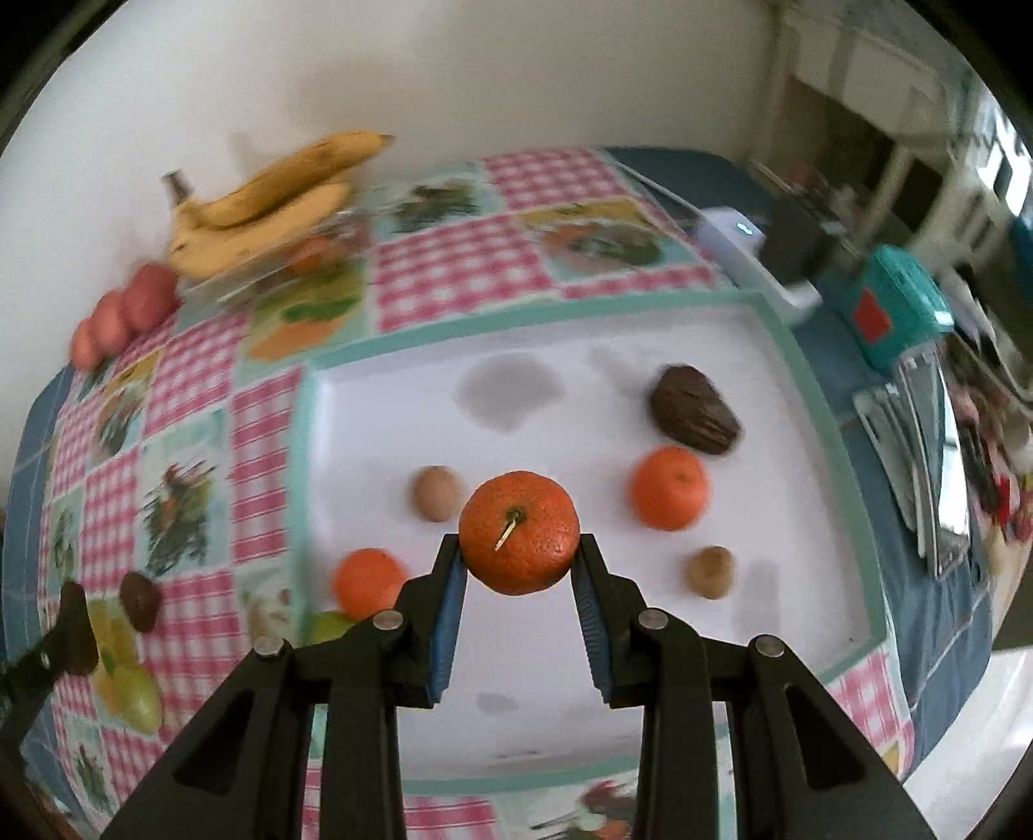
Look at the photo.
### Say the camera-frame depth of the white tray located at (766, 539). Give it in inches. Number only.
6.9

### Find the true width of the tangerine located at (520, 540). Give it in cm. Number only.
3.3

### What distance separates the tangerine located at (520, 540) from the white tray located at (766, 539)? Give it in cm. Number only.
15.6

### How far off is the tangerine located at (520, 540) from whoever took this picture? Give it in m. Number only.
0.098

